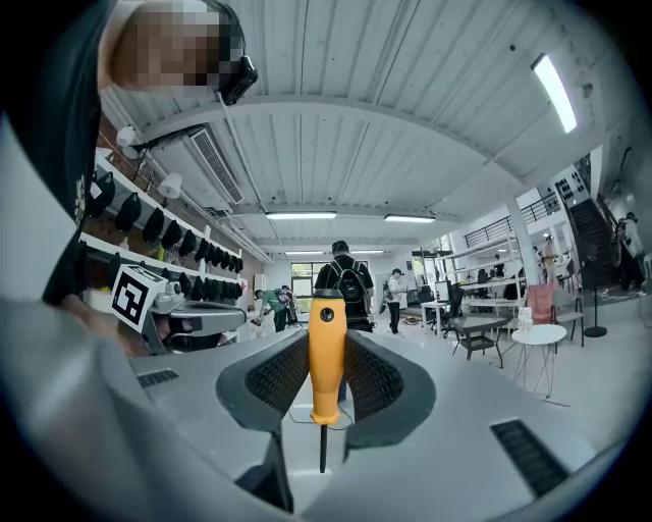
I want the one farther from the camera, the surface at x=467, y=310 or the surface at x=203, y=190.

The surface at x=467, y=310, I'd say.

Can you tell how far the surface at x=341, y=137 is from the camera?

Looks like 1.58 m.

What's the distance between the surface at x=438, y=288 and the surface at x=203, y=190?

Straight line: 4.80 m.

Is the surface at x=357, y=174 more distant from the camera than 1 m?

Yes.

